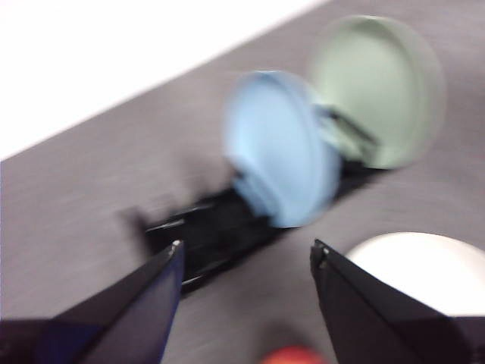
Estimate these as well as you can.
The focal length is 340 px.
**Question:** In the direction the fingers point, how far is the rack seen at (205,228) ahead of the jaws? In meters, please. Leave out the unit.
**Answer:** 0.326

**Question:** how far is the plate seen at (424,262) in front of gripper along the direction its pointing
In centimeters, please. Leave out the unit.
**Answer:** 24.5

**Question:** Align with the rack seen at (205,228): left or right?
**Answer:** left

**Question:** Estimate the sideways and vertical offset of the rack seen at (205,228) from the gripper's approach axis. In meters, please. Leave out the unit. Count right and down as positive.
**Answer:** (-0.061, 0.164)

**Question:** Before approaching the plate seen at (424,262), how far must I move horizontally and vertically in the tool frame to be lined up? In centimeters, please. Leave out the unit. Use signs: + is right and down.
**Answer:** (21.4, 16.6)

